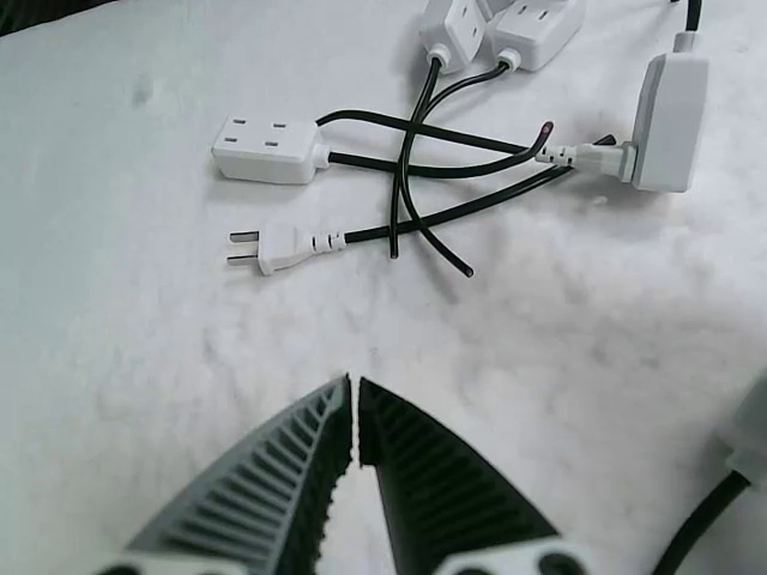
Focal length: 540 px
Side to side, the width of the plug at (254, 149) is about 3.0 centimetres.
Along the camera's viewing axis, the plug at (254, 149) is 25.6 centimetres out.
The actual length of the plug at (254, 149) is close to 5.5 centimetres.
